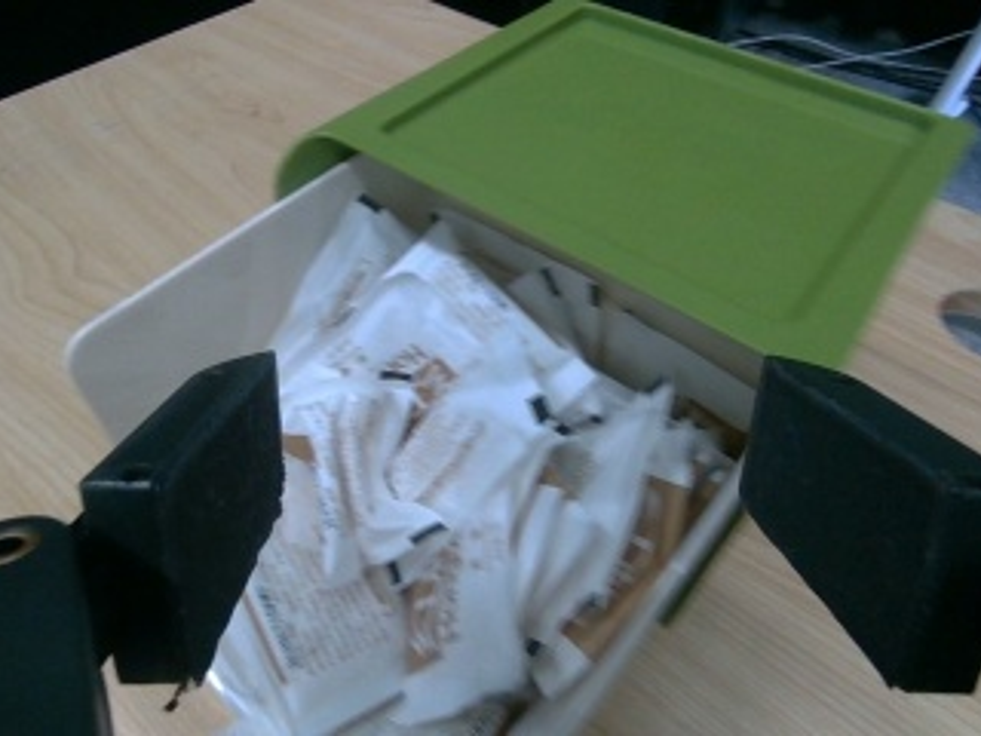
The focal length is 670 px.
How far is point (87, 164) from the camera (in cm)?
39.0
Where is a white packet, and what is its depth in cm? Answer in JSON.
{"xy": [369, 240], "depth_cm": 20.3}
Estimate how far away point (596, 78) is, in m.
0.209
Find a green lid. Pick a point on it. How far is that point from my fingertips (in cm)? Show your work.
Where the fingertips would meet: at (498, 418), depth ≈ 11.2 cm
Green lid: at (721, 176), depth ≈ 17.5 cm
Ahead = object depth − fingertip depth = 17.5 − 11.2 = 6.3 cm
Right of the fingertips ≈ 6.4 cm
Down from the fingertips ≈ -5.9 cm
Distance = √(ahead² + right² + down²) = √(6.3² + 6.4² + (-5.9)²) = 10.7 cm
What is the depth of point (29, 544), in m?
0.063
